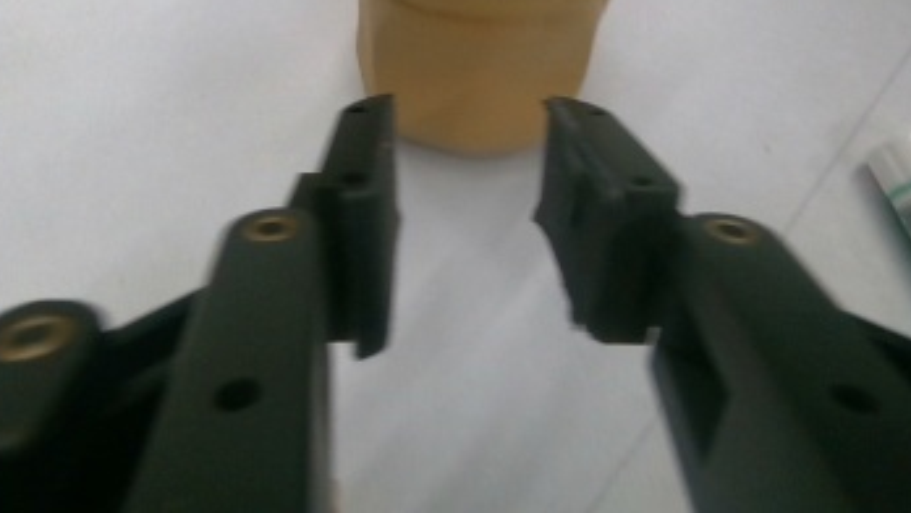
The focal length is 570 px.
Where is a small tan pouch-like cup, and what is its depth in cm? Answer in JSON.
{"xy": [480, 11], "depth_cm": 12.5}
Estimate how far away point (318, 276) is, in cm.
7.3
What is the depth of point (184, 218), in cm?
16.6
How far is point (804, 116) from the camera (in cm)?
19.1
